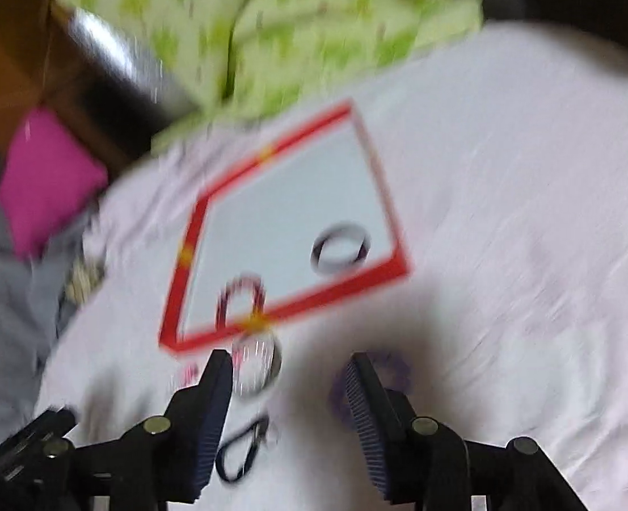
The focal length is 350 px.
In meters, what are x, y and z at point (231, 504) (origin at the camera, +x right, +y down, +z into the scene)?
(-0.060, 0.191, 0.212)

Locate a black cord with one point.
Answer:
(244, 451)

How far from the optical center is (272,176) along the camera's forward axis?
0.461 m

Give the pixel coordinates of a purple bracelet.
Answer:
(392, 371)

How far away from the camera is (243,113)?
69.0 centimetres

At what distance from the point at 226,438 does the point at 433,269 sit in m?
0.215

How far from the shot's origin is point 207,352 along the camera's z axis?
33.5cm

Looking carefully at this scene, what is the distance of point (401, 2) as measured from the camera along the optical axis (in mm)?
596

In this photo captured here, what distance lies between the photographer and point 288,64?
698 millimetres

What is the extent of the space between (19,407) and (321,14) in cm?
112.7

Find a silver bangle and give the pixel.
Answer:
(258, 363)

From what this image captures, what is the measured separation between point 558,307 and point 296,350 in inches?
7.99

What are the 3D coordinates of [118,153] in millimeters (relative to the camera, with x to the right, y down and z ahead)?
(-598, -324, 929)

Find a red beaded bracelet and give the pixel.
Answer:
(241, 300)

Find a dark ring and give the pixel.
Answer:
(341,252)

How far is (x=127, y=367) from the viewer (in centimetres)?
39.9

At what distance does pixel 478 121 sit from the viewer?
1.099 ft

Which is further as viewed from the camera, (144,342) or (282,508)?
(144,342)

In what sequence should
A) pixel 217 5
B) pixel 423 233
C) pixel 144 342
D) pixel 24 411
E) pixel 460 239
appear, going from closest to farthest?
pixel 460 239
pixel 423 233
pixel 144 342
pixel 24 411
pixel 217 5

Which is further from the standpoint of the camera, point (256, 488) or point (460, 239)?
point (460, 239)

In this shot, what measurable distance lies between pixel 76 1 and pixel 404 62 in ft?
3.049

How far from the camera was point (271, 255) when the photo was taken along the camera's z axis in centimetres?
36.2
